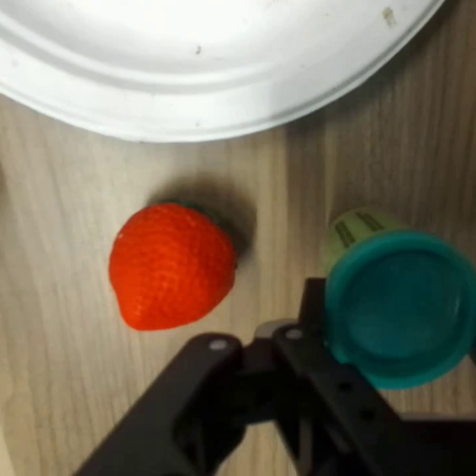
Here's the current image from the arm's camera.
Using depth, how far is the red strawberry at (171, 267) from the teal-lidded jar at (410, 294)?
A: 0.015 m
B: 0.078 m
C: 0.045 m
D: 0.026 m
B
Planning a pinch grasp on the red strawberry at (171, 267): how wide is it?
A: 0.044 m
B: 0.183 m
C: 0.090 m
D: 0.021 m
A
